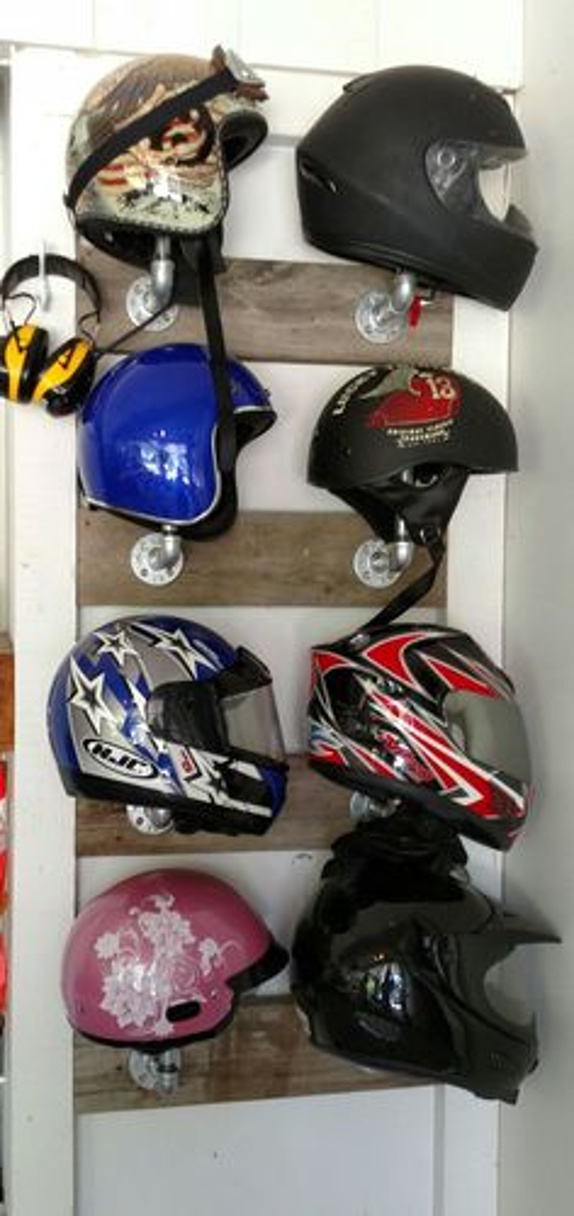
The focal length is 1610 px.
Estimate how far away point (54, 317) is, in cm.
212.2
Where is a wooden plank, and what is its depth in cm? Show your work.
Position in the image: (280, 312)
Endpoints: (100, 288), (451, 331)
Size in pixels = sqrt((451 - 100)**2 + (331 - 288)**2) = 354 px
Physical size ~ 47.9 cm
Distance = focal length * physical size / size in pixels = 1610 * 47.9 / 354 = 217.9 cm
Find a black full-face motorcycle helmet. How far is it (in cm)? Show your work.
Position in the image: (412, 971)
Endpoints: (324, 869), (519, 1088)
Size in pixels = sqrt((519 - 324)**2 + (1088 - 869)**2) = 293 px
Physical size ~ 37.0 cm
Distance = focal length * physical size / size in pixels = 1610 * 37.0 / 293 = 203.3 cm
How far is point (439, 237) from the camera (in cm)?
203.1
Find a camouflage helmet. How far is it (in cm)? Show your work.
Position in the image: (161, 149)
Endpoints: (88, 239), (237, 57)
Size in pixels = sqrt((237 - 88)**2 + (239 - 57)**2) = 235 px
Physical size ~ 28.5 cm
Distance = focal length * physical size / size in pixels = 1610 * 28.5 / 235 = 195.3 cm
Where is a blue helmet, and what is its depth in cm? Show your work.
Position in the image: (169, 725)
Endpoints: (62, 665), (285, 786)
Size in pixels = sqrt((285 - 62)**2 + (786 - 665)**2) = 254 px
Physical size ~ 31.2 cm
Distance = focal length * physical size / size in pixels = 1610 * 31.2 / 254 = 197.8 cm
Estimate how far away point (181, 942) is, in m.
2.029
